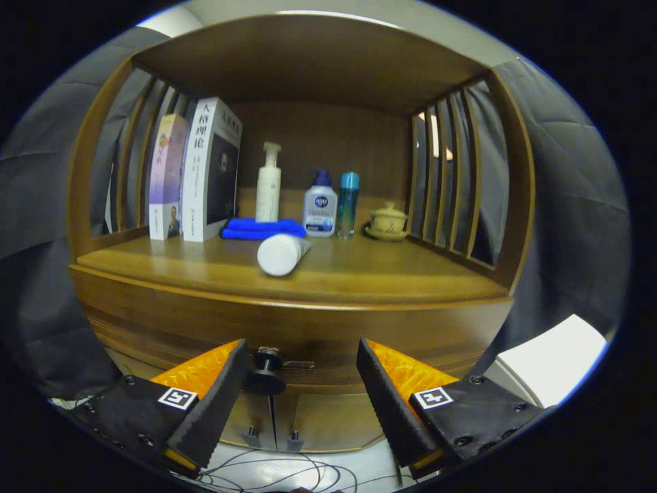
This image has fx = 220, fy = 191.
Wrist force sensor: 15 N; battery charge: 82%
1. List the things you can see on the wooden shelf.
The shelf holds two books, a white pump bottle, a folded blue cloth, a white tube, a bottle with a dark blue cap, a teal cylindrical bottle and a lidded cup on a saucer.
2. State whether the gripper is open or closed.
The gripper is open.
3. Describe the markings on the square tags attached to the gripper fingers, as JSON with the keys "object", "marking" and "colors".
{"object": "square tags on the gripper fingers", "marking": "blocky fiducial-style pattern", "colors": ["black", "white"]}
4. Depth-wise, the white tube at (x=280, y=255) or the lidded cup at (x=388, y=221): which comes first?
The white tube
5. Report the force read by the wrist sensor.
The wrist force sensor reads 15 N.
